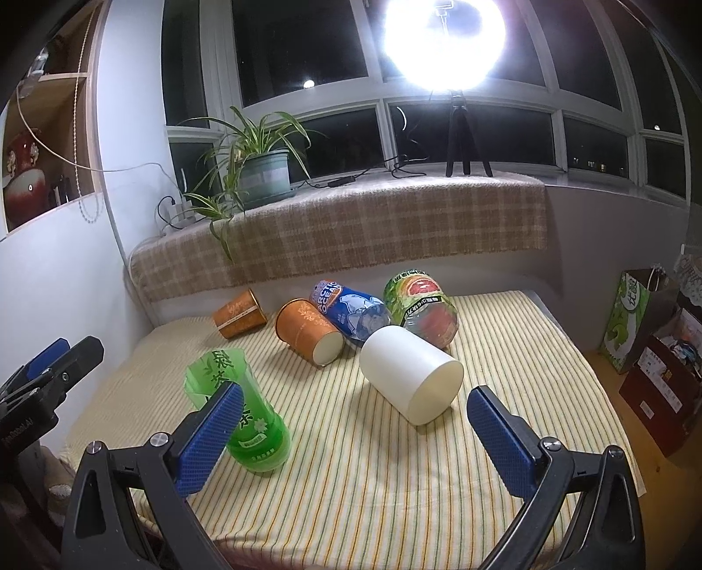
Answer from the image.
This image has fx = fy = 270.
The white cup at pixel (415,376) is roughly 6.7 cm across.
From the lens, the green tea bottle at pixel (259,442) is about 20.1 cm away.
